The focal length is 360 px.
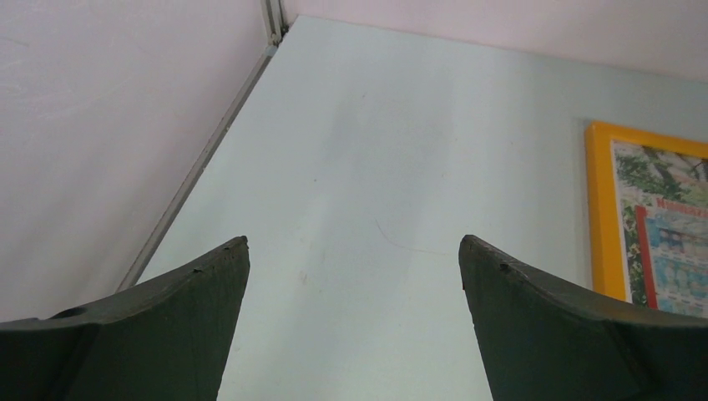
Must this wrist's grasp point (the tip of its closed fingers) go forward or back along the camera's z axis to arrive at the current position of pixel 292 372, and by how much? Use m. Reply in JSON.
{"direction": "forward", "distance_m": 0.188}

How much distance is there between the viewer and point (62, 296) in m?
0.351

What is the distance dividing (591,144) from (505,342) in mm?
475

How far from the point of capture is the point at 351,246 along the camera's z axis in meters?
0.406

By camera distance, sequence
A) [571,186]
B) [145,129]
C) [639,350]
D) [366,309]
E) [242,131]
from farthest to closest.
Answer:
[242,131]
[571,186]
[145,129]
[366,309]
[639,350]

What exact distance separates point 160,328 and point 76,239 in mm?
356

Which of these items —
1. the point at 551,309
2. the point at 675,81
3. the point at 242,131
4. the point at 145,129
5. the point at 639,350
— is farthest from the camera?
the point at 675,81

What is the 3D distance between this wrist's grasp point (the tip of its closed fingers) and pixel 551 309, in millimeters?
83

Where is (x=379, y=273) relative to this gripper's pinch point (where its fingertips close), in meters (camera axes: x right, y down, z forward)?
(0.026, 0.059, 0.240)

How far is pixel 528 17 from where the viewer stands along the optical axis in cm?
55.1

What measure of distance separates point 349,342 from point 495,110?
0.381 m

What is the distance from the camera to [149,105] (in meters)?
0.406

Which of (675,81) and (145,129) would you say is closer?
(145,129)

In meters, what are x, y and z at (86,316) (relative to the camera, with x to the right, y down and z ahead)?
(-0.055, 0.023, 0.072)

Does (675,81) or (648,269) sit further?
(675,81)

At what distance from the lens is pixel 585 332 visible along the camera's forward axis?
0.068 metres

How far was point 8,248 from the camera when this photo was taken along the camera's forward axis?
0.294m

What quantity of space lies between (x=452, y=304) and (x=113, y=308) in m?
0.341

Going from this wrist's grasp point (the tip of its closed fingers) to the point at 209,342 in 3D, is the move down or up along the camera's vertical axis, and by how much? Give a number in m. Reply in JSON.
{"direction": "down", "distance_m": 0.024}

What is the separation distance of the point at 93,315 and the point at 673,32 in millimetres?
730

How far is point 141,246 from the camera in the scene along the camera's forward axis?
1.447 feet

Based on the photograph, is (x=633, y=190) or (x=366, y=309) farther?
(x=633, y=190)

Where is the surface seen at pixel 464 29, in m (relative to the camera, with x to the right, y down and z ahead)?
(0.179, -0.283, 0.591)

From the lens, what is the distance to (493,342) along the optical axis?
0.114 meters

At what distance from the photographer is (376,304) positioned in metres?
0.371

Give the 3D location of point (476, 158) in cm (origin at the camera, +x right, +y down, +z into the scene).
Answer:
(15.8, -5.6, 47.4)

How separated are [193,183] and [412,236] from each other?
294 mm
